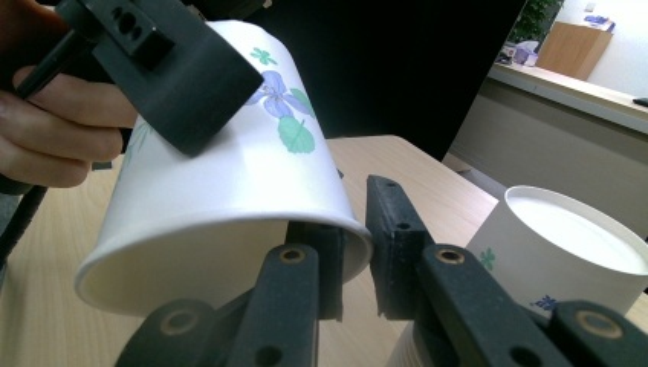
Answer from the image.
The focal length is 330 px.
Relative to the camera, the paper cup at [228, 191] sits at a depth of 69 millimeters.
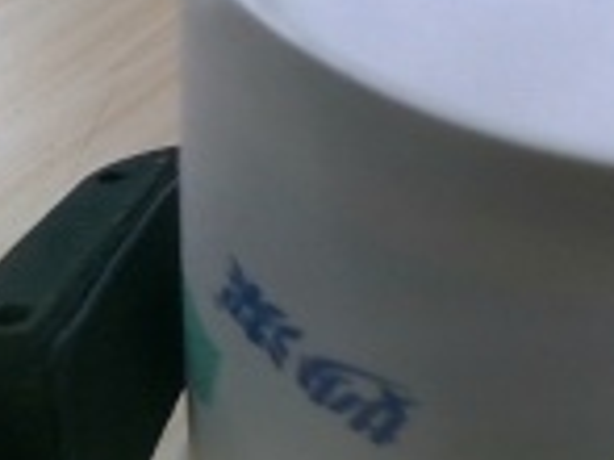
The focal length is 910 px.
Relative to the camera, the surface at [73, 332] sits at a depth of 72 millimeters.
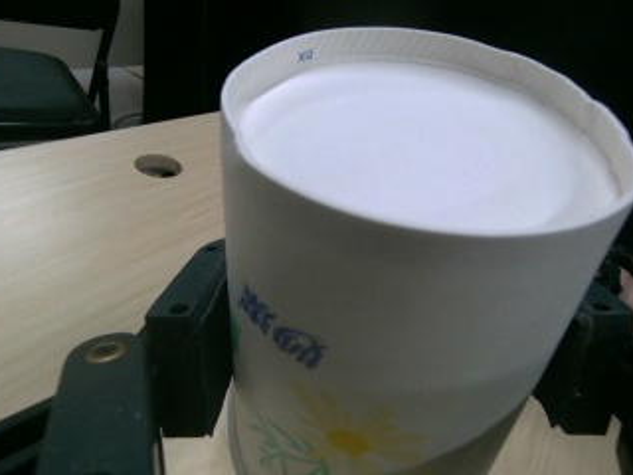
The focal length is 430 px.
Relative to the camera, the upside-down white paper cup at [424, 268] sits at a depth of 48 millimeters.
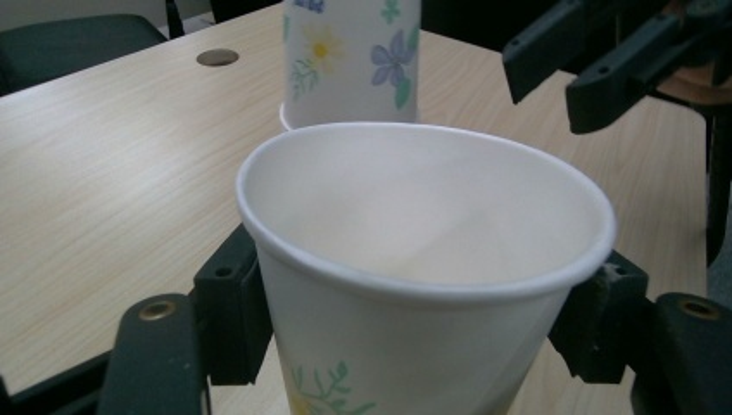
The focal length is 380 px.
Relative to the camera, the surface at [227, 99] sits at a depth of 386 millimeters.
